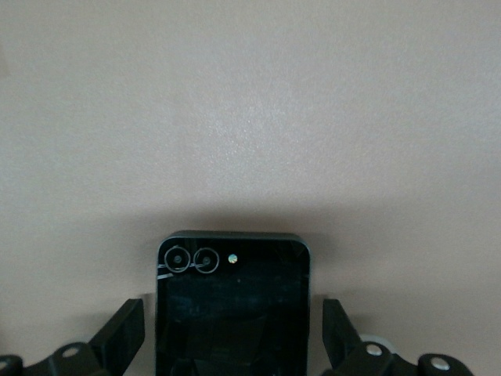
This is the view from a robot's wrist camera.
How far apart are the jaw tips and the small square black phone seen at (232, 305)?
About 3.2 cm.
